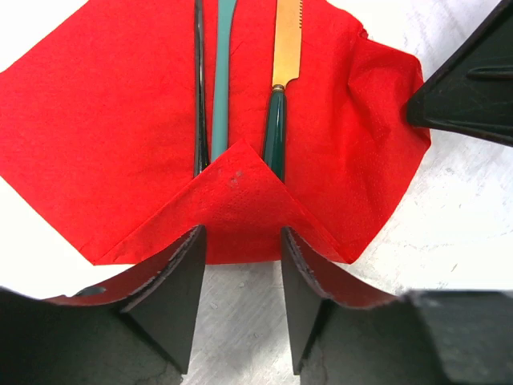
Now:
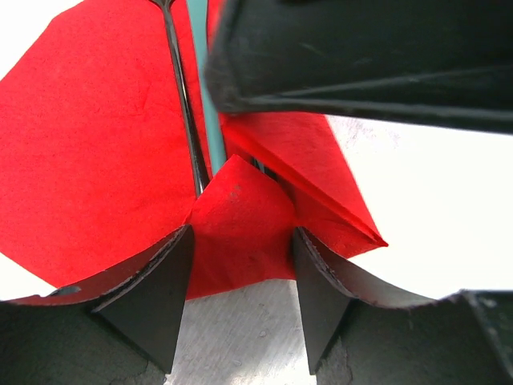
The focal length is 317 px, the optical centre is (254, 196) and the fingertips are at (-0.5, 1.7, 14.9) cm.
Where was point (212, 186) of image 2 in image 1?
[213, 168]
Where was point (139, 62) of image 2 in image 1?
[165, 40]
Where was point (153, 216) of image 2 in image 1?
[152, 182]
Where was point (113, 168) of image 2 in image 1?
[123, 134]
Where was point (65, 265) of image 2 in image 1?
[67, 212]
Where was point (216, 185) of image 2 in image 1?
[217, 168]
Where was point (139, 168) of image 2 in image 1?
[147, 138]
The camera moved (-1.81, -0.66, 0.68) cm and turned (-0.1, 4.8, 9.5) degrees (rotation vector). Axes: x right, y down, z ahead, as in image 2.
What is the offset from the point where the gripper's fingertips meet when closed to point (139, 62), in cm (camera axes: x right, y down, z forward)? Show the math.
In image 1: (165, 40)
Lens distortion: small
With the camera's turn undone = (165, 40) rotated by (0.1, -4.8, -9.5) degrees = (110, 54)
Shift in x = 110 - 139 = -29 px
Pixels from centre = 110 - 254 = -144 px
Depth = (focal length * move right - pixels from centre * move ahead) / shift = (317 * (-1.81) - (-144) * 0.68) / (-29) = (-573.77 - (-97.92)) / (-29) = -475.85 / (-29) = 16.4 cm
Right of the camera = (x - centre x) * depth / focal length = (139 - 254) * 16.4 / 317 = -5.9 cm
Down from the camera = (y - centre y) * depth / focal length = (62 - 196) * 16.4 / 317 = -6.9 cm
From the fingertips = (right, down, depth) - fingertips = (-5.9, -6.9, 16.4) - (-0.5, 1.7, 14.9) = (-5.4, -8.6, 1.5) cm
Between the fingers? no
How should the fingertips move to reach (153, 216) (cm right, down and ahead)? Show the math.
In image 1: (152, 182)
Lens distortion: small
With the camera's turn undone = (152, 182) rotated by (0.1, -4.8, -9.5) degrees = (121, 201)
Shift in x = 121 - 153 = -32 px
Pixels from centre = 121 - 254 = -133 px
Depth = (focal length * move right - pixels from centre * move ahead) / shift = (317 * (-1.81) - (-133) * 0.68) / (-32) = (-573.77 - (-90.44)) / (-32) = -483.33 / (-32) = 15.1 cm
Right of the camera = (x - centre x) * depth / focal length = (153 - 254) * 15.1 / 317 = -4.8 cm
Down from the camera = (y - centre y) * depth / focal length = (216 - 196) * 15.1 / 317 = 1.0 cm
From the fingertips = (right, down, depth) - fingertips = (-4.8, 1.0, 15.1) - (-0.5, 1.7, 14.9) = (-4.3, -0.7, 0.2) cm
Between the fingers? maybe
